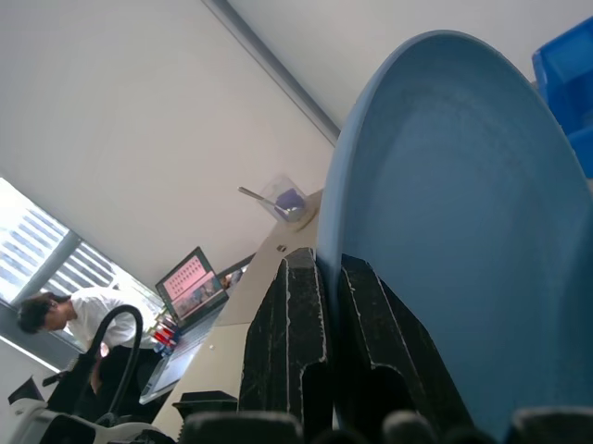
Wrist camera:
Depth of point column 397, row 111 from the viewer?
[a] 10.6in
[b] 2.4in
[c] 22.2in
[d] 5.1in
[d]
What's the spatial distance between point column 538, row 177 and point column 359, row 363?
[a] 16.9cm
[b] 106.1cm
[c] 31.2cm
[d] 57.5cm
[a]
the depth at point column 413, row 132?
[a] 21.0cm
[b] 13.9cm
[b]
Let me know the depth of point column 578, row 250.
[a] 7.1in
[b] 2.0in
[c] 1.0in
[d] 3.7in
[a]
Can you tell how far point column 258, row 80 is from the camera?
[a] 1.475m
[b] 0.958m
[b]
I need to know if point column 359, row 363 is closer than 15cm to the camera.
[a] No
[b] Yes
[b]
